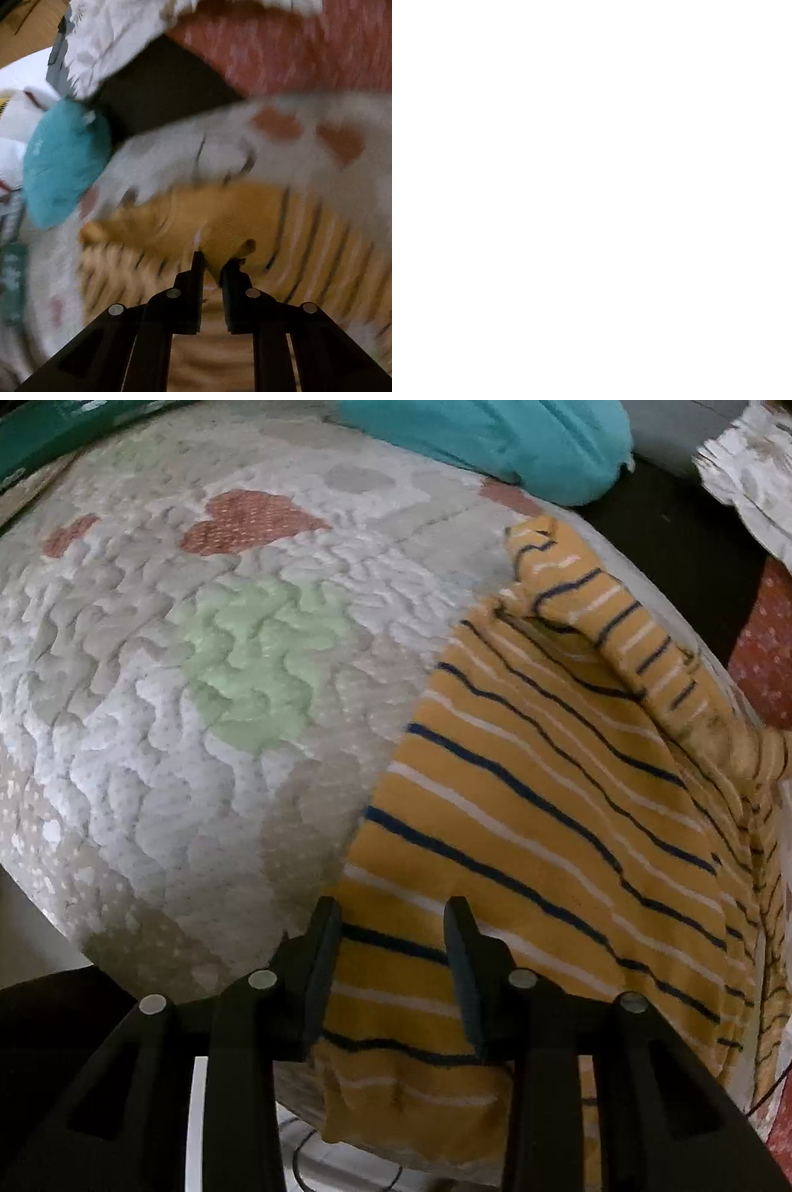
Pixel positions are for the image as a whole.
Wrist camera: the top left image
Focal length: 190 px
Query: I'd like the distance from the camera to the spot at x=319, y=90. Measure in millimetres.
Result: 284 mm.
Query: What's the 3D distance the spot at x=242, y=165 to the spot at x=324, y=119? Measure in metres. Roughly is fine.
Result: 0.18 m.
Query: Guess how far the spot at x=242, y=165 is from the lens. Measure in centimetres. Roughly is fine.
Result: 28 cm.
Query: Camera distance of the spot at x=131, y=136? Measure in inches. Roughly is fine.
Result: 18 in.
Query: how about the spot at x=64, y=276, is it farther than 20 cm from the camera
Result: Yes.
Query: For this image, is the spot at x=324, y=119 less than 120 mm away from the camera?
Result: No.
